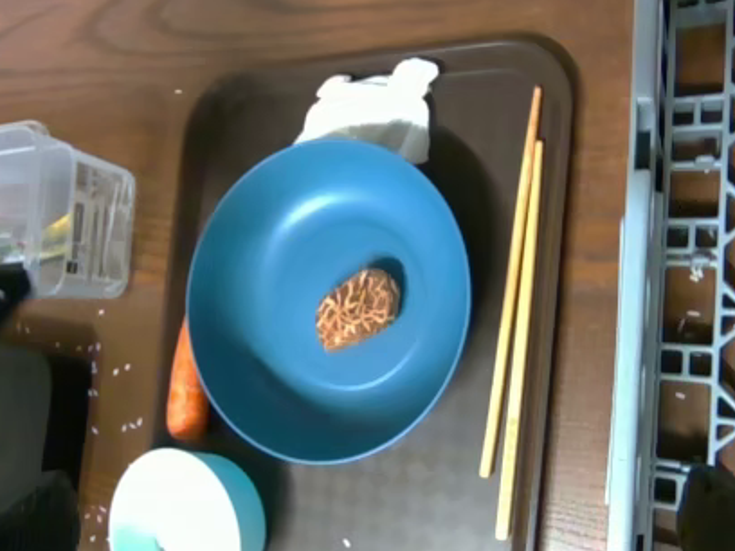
is the robot's hand on the left or right of the bowl at x=334, y=213 in this shot?
Right
Is a 20 cm forward movement of the gripper going to overshoot the carrot with the fingertips?
No
Which horizontal direction in the frame should the gripper slide to line up with the carrot?
Left
Against the bowl at x=334, y=213, is the carrot down or up in the picture?
Down
Would a 20 cm forward shift leave the gripper's fingertips beyond the bowl at x=334, y=213?
No
